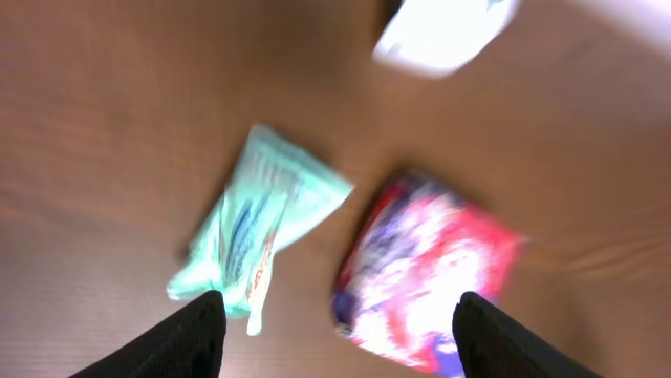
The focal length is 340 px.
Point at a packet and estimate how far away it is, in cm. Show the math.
Pixel: (434, 252)
Opposite edges: (386, 357), (458, 196)
Size in the image = √((458 - 386)² + (357 - 196)²) = 176 px
Actual size ≈ 13.1 cm
Depth = focal length × actual size / size in the image = 340 × 13.1 / 176 = 25.3 cm
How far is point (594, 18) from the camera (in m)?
0.383
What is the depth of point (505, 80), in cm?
33.6
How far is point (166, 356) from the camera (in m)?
0.067
